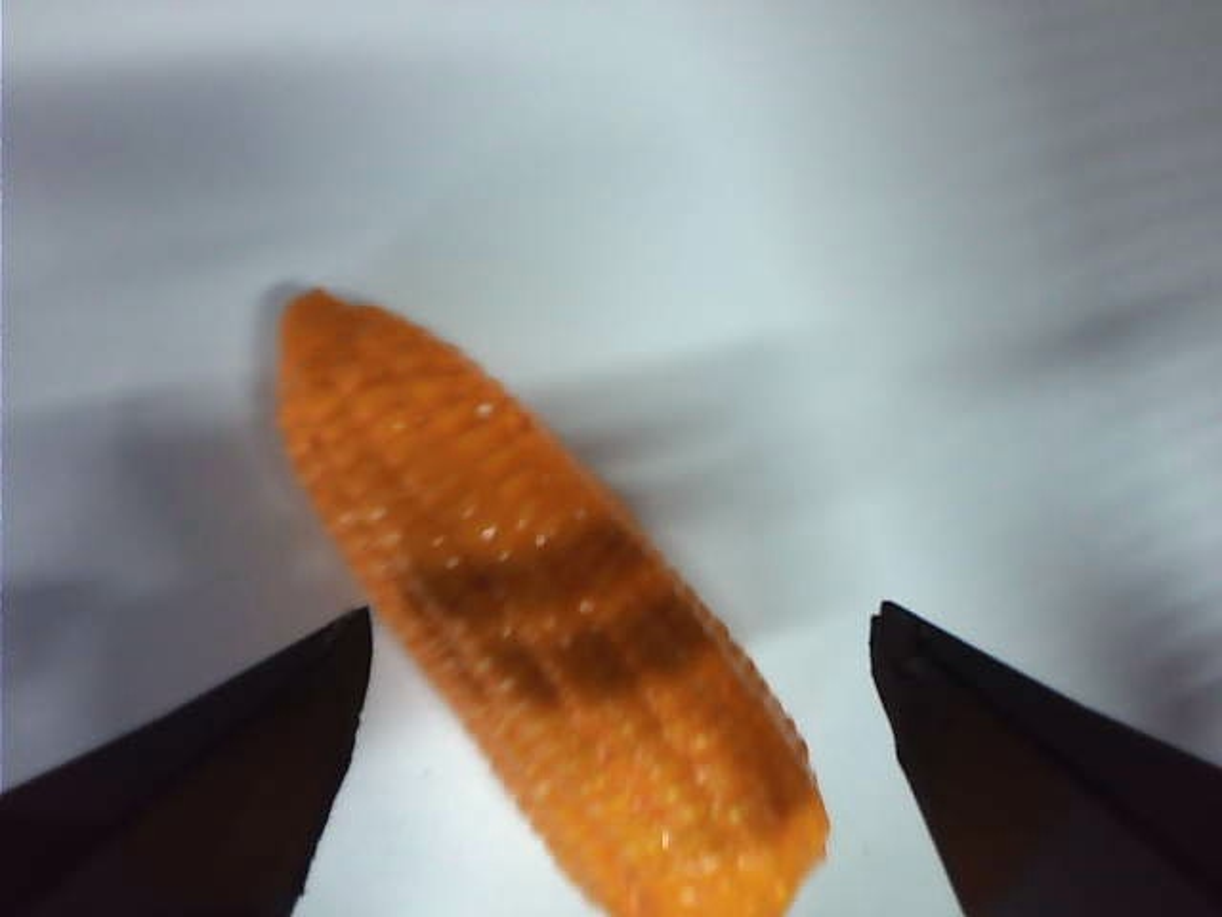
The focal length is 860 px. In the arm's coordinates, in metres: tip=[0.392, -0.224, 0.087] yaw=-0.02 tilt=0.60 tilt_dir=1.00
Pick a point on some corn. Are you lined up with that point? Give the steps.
Corn: at (631, 726)
Going straight down, the gripper lands at: (603, 631)
Offset right in the image ≈ 0.004 m
Offset up in the image ≈ -0.015 m
Image right, in the arm's axes = (cos(yaw), sin(yaw)) = (cos(-0.02), sin(-0.02)) = (1.000, -0.020)
Image up, in the arm's axes = (-sin(yaw), cos(yaw)) = (0.020, 1.000)
Move = offset right × image right + offset up × image up = 0.004 × (1.000, -0.020) + (-0.015) × (0.020, 1.000) = (0.004, -0.015) m
New position = tip + move = (0.392, -0.224) + (0.004, -0.015) = (0.396, -0.239) m
Distance to move = √(0.004² + (-0.015)²) = 0.016 m
Lined up (within 0.02 m)? 0.016 < 0.02, so yes
